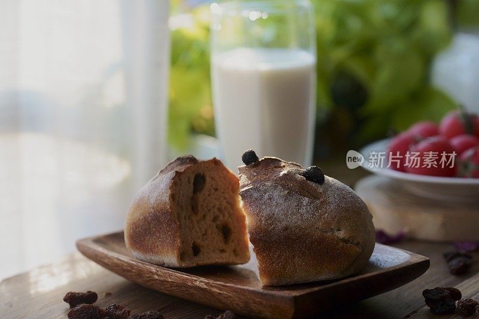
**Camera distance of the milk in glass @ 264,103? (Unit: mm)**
Approximately 846 millimetres

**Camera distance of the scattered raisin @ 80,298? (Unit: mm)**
Approximately 638 millimetres

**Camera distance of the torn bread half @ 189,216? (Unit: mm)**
Approximately 644 millimetres

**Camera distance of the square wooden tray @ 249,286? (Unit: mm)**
Approximately 589 millimetres

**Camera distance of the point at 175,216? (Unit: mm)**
Approximately 627 millimetres

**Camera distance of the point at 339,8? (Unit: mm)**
Approximately 1034 millimetres

